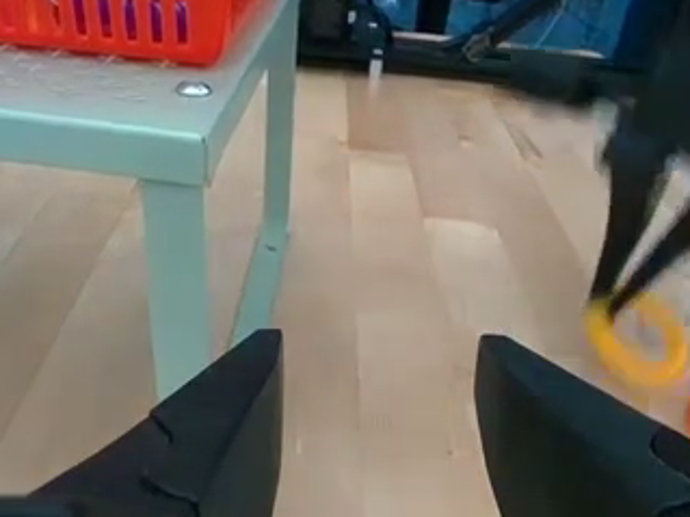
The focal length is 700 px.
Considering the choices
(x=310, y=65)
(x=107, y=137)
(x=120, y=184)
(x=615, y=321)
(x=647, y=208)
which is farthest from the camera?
(x=310, y=65)

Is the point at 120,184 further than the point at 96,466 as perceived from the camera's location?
Yes

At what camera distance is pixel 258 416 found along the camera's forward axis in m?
0.08

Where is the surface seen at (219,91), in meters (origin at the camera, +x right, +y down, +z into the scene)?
(-0.034, -0.044, 0.184)

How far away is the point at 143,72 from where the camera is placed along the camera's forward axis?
0.627 ft

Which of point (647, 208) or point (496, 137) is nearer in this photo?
point (647, 208)

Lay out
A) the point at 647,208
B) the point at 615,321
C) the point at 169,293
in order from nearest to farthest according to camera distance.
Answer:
1. the point at 169,293
2. the point at 647,208
3. the point at 615,321

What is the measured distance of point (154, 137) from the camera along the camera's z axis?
158 millimetres

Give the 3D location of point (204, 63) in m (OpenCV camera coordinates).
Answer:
(-0.041, -0.056, 0.199)

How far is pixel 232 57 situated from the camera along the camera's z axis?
0.21 meters

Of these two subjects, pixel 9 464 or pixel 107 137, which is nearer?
pixel 107 137

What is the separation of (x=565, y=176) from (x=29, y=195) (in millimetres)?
418

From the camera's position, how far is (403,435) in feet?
1.01

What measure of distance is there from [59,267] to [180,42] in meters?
0.24

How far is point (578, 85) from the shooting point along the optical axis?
330 millimetres

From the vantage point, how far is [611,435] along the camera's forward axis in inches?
2.90

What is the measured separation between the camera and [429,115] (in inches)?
26.79

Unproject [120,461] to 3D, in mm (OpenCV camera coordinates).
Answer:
(-21, 19, 65)

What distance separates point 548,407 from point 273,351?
0.121 ft

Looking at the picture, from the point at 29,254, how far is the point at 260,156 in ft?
0.65

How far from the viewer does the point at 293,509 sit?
268 mm

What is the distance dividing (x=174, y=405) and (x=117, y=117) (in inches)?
4.07

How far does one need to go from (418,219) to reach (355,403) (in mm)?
199
